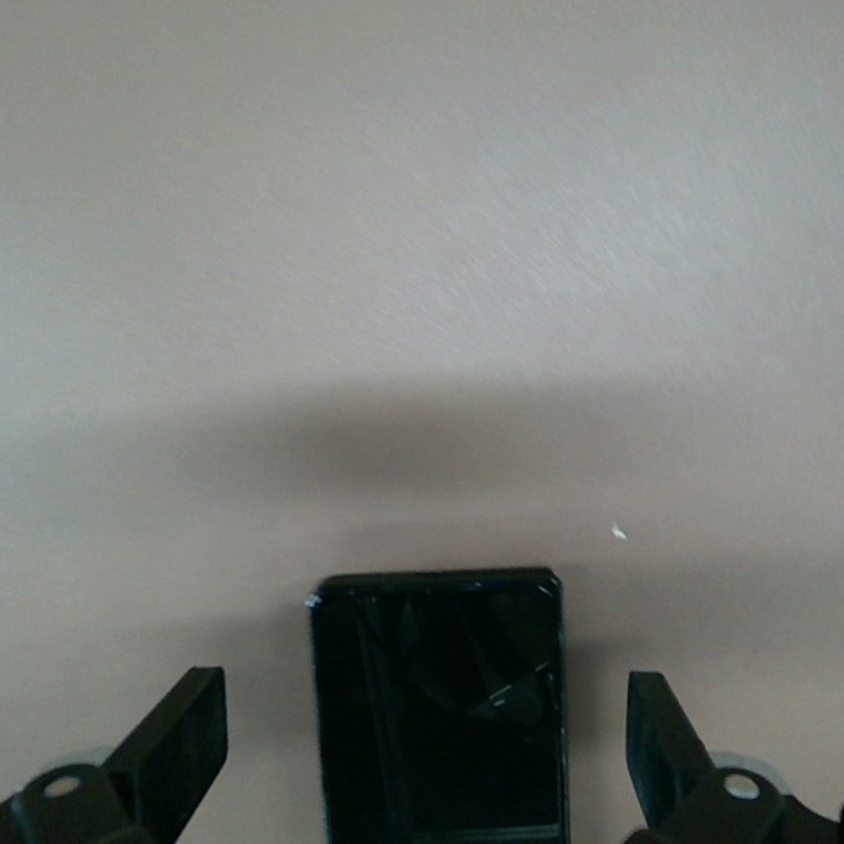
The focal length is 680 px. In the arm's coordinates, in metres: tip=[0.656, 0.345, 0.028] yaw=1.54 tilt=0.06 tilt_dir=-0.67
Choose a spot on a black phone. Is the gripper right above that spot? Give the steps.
Black phone: pixel (436, 663)
Where the gripper would land: (437, 642)
Gap right in the picture ≈ -0.001 m
Gap up in the picture ≈ -0.007 m
Picture right, in the arm's axes = (cos(yaw), sin(yaw)) = (cos(1.54), sin(1.54)) = (0.031, 1.000)
Picture up, in the arm's axes = (-sin(yaw), cos(yaw)) = (-1.000, 0.031)
Move = gap right · picture right + gap up · picture up = -0.001 · (0.031, 1.000) + (-0.007) · (-1.000, 0.031) = (0.007, -0.001) m
Goal = tip + move = (0.656, 0.345) + (0.007, -0.001) = (0.663, 0.344) m
Length of the move = √(0.007² + (-0.001)²) = 0.007 m
Lined up (within 0.02 m)? 0.007 < 0.02, so yes
